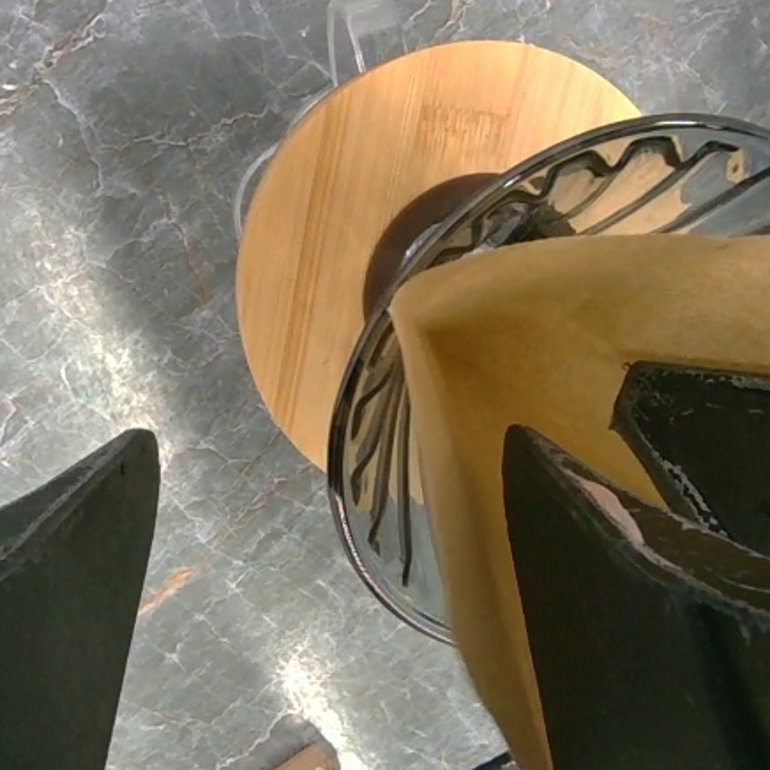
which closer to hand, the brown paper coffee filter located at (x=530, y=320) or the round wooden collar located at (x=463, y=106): the brown paper coffee filter
